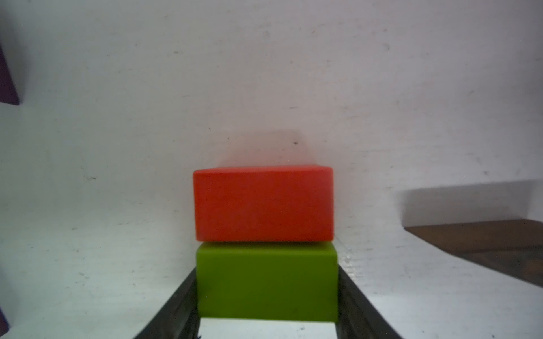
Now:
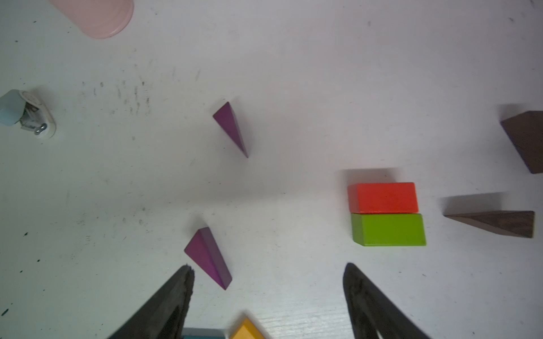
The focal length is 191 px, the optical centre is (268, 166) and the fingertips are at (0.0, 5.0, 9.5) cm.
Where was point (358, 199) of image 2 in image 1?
[197, 211]
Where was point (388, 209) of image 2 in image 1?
[263, 231]
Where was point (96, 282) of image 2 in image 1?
out of view
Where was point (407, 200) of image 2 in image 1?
[310, 211]
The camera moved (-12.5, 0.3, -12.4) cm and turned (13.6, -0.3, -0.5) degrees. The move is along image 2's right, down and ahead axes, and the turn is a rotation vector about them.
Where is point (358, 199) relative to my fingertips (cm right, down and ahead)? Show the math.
Match in image 1: (197, 211)
Lens distortion: small
Corrected for the turn = (197, 211) rotated by (-13.6, 0.3, 0.5) degrees = (191, 262)
Shift in x = 191 - 358 = -167 px
Pixels from centre = 191 - 268 = -77 px
Depth = (focal length * move right - pixels from centre * move ahead) / shift = (191 * (-12.5) - (-77) * (-12.4)) / (-167) = (-2387.5 - 954.8) / (-167) = -3342.3 / (-167) = 20.0 cm
Right of the camera ≈ 9.4 cm
Down from the camera ≈ 3.2 cm
Offset = (right, down, depth) - fingertips = (9.4, 3.2, 20.0) - (0.0, 5.0, 9.5) = (9.4, -1.8, 10.5) cm
Is that point where the fingertips would close? no
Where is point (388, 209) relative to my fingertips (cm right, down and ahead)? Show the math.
Match in image 1: (263, 231)
Lens distortion: small
Corrected for the turn = (263, 231) rotated by (-13.6, 0.3, 0.5) degrees = (263, 287)
Shift in x = 263 - 388 = -125 px
Pixels from centre = 263 - 268 = -5 px
Depth = (focal length * move right - pixels from centre * move ahead) / shift = (191 * (-12.5) - (-5) * (-12.4)) / (-125) = (-2387.5 - 62) / (-125) = -2449.5 / (-125) = 19.6 cm
Right of the camera ≈ 12.4 cm
Down from the camera ≈ 4.1 cm
Offset = (right, down, depth) - fingertips = (12.4, 4.1, 19.6) - (0.0, 5.0, 9.5) = (12.4, -0.9, 10.1) cm
Is that point where the fingertips would close? no
